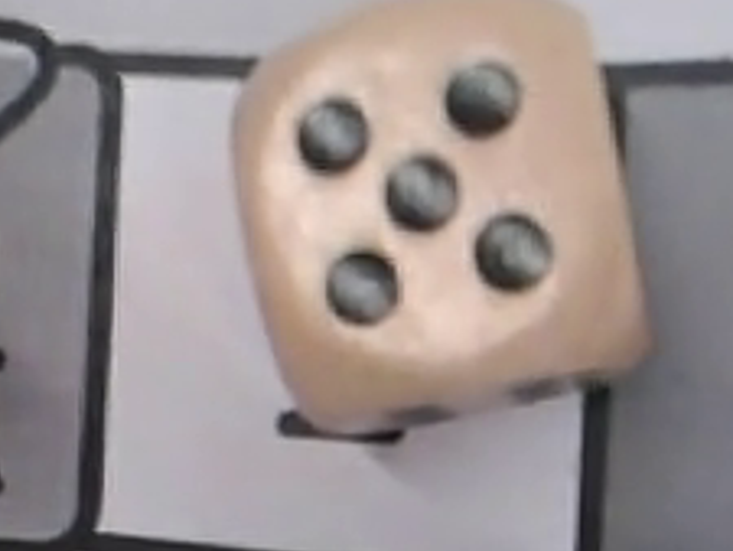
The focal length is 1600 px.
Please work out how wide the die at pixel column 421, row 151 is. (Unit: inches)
1.1 in
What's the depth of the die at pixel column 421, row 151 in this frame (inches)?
4.7 in
